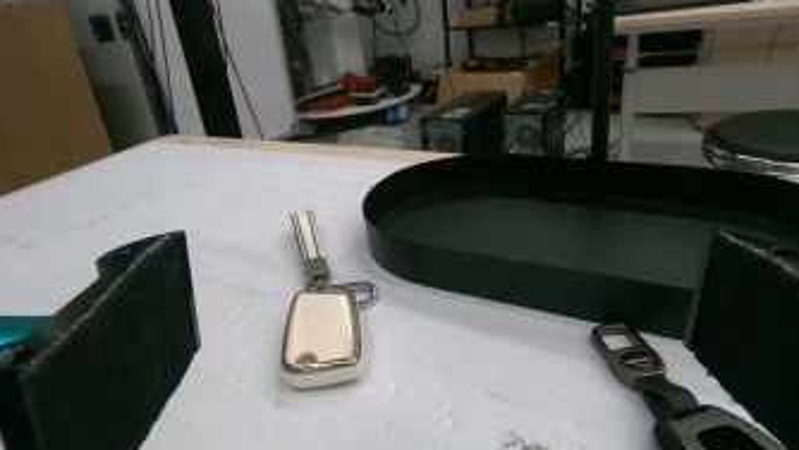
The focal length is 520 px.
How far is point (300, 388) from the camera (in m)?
0.25
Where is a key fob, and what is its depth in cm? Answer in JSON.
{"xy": [324, 360], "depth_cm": 24.8}
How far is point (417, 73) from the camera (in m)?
3.40
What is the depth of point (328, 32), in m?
3.08
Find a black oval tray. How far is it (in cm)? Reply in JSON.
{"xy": [572, 238], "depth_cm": 34.6}
